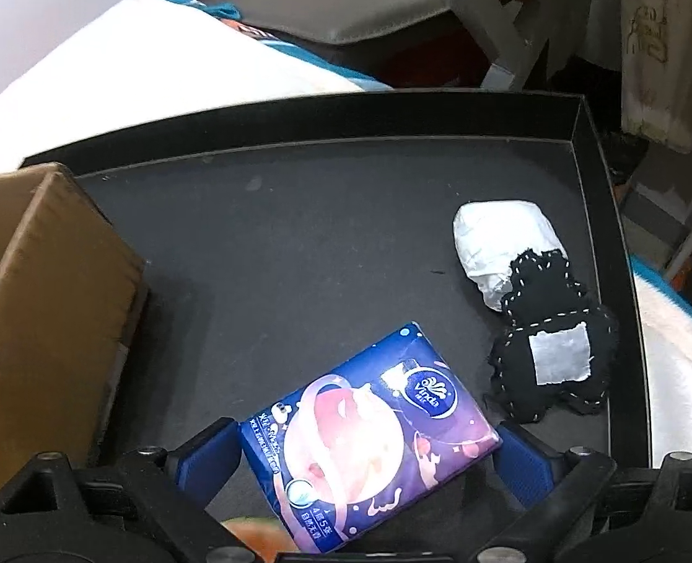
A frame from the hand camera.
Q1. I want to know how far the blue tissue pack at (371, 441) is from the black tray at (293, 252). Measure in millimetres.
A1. 137 millimetres

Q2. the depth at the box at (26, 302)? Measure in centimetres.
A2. 15.0 centimetres

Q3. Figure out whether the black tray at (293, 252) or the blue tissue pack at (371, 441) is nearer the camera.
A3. the blue tissue pack

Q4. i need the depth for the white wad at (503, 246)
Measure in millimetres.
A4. 182 millimetres

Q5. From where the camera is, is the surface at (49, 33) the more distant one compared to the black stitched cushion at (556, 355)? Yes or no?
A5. yes

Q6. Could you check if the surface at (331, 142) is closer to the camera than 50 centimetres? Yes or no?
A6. yes

